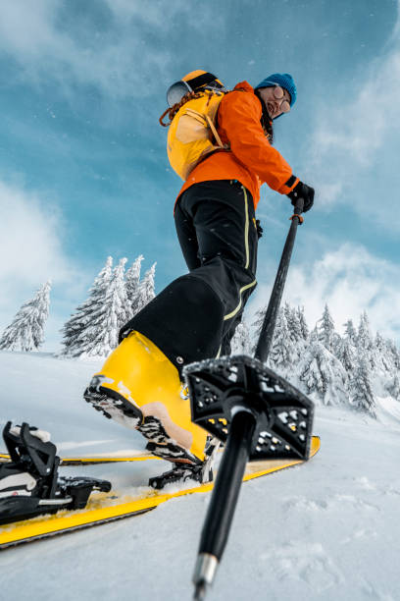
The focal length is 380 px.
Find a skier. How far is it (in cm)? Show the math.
Position in the image: (208, 277)
Edge pixels: (149, 448), (275, 74)
Span in the image = sqrt((275 - 149)^2 + (448 - 74)^2) = 395 px
Physical span: about 143.9 cm
Distance = focal length * physical span / span in the image = 380 * 143.9 / 395 = 138.4 cm
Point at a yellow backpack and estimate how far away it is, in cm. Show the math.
Position in the image: (192, 120)
Edge pixels: (182, 179), (201, 71)
Span in the image = sqrt((201 - 182)^2 + (179 - 71)^2) = 110 px
Physical span: about 49.3 cm
Distance = focal length * physical span / span in the image = 380 * 49.3 / 110 = 170.3 cm
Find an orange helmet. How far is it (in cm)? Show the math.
Position in the image: (191, 84)
Edge pixels: (167, 95), (215, 76)
Span in the image = sqrt((215 - 167)^2 + (95 - 76)^2) = 52 px
Physical span: about 25.1 cm
Distance = focal length * physical span / span in the image = 380 * 25.1 / 52 = 183.4 cm
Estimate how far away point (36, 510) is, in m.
0.988
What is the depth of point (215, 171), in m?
1.610
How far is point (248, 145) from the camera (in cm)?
155.1
